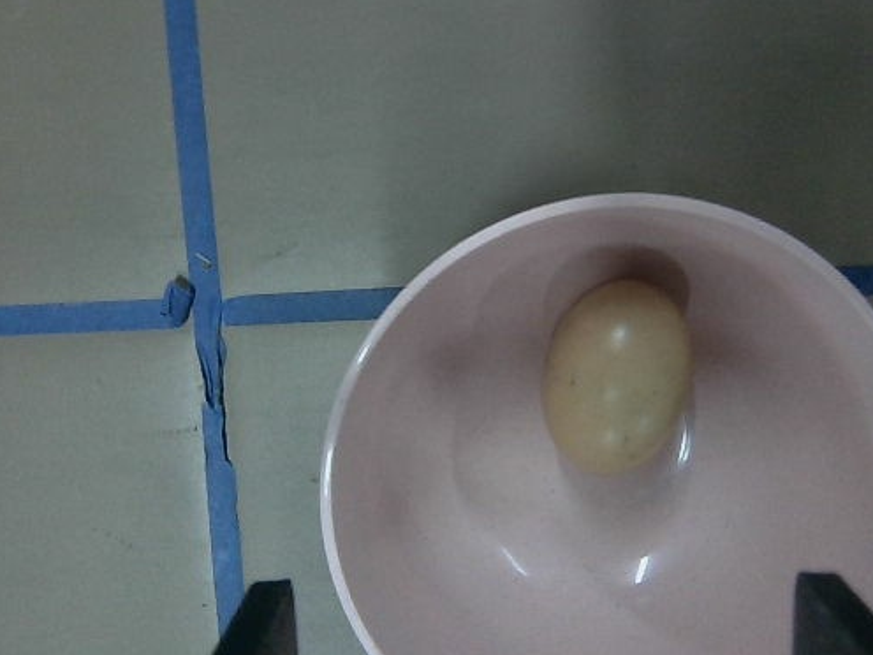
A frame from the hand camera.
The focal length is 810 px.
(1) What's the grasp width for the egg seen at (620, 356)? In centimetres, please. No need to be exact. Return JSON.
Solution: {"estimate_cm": 4}
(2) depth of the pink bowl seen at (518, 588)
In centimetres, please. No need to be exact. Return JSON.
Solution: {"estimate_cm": 25}
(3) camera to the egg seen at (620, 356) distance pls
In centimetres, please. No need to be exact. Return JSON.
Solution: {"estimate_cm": 23}
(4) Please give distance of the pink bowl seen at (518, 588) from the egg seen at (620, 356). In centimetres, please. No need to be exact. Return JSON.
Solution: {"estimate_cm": 8}
